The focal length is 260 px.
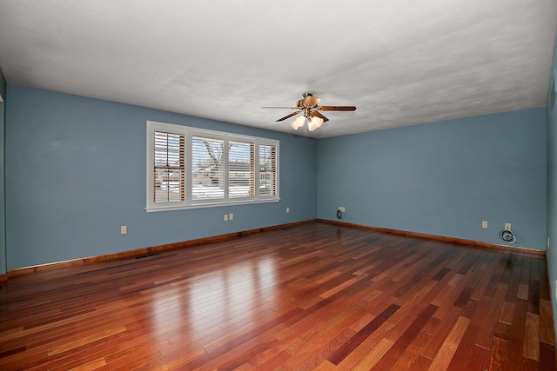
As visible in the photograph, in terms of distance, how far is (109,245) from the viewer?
3.99 m

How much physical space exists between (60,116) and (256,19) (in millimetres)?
3292

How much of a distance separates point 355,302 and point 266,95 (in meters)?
2.79

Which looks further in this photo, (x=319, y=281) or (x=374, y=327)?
(x=319, y=281)

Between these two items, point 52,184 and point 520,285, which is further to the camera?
point 52,184

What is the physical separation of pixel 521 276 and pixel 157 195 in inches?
210

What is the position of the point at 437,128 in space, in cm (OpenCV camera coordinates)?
(319, -115, 527)

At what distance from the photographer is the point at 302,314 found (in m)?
2.35

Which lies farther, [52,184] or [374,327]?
[52,184]

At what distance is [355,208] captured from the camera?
661cm

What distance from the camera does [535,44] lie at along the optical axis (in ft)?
7.45

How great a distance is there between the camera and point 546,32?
2.08 m

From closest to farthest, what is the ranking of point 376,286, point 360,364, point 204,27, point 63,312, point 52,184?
point 360,364 → point 204,27 → point 63,312 → point 376,286 → point 52,184

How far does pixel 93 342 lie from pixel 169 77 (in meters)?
2.67

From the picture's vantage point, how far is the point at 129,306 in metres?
2.52

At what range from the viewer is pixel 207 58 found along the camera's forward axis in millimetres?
2578

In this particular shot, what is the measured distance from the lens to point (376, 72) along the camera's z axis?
2881 mm

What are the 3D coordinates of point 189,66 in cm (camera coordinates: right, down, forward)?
(-94, -125, 275)

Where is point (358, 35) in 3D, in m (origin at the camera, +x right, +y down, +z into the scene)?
(0.65, -1.23, 2.14)

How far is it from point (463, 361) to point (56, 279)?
165 inches

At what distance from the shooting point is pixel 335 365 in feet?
5.66

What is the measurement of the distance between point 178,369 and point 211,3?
242 centimetres

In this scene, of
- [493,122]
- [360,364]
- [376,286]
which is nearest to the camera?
[360,364]
